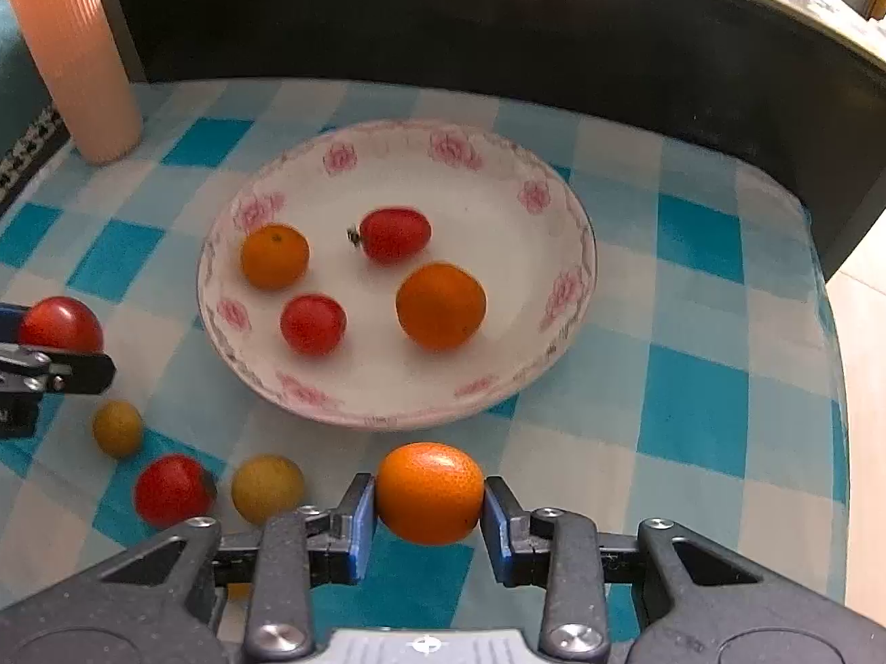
A slot cut to match the width of the white floral plate near x=500, y=210 is used for the small red tomato near x=390, y=235. Is the slot too wide or too narrow for it? Too wide
Would the white floral plate near x=500, y=210 overhang the gripper more than the small red tomato near x=390, y=235 does? Yes
